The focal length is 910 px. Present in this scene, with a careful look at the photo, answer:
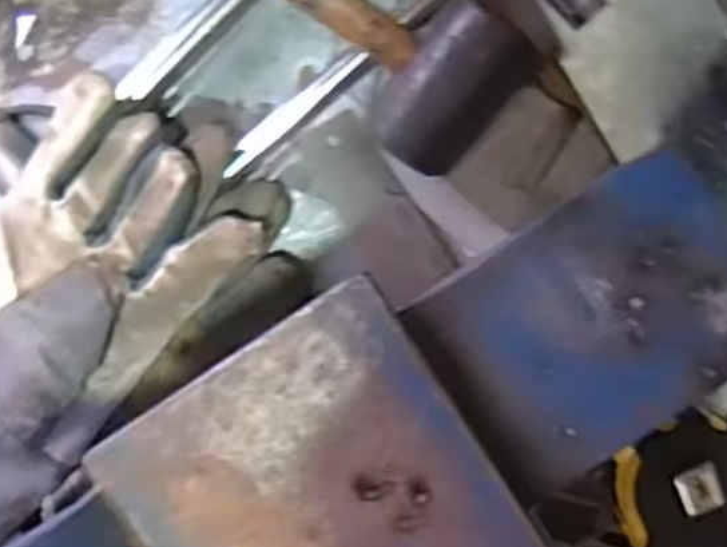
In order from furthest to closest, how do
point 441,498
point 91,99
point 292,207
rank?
point 292,207, point 91,99, point 441,498

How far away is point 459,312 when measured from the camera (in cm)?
41.0

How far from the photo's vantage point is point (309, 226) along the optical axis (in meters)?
0.582

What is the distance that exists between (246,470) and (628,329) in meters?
0.177

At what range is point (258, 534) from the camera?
395mm

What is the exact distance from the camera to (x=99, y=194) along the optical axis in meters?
0.520

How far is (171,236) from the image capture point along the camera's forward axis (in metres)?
0.524

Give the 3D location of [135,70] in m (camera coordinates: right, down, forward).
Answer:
(-0.146, -0.130, 0.568)

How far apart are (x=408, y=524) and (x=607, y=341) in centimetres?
11.7

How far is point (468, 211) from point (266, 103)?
0.146m

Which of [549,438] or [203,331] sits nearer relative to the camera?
[549,438]

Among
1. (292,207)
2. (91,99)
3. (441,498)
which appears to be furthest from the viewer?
(292,207)

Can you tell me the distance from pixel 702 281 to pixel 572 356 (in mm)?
64

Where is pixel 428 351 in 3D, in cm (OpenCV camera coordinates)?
(2.9, 3.5, 41.4)

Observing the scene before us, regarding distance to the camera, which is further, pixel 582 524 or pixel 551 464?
pixel 582 524

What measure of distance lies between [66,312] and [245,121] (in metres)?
0.162

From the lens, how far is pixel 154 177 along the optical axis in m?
0.518

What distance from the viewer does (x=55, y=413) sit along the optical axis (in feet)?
1.763

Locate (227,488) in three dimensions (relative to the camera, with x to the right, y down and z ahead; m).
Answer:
(-0.059, 0.093, 0.395)

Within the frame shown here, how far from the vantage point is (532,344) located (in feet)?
1.331

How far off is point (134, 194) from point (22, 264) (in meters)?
0.081

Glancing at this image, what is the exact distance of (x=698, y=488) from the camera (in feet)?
1.651
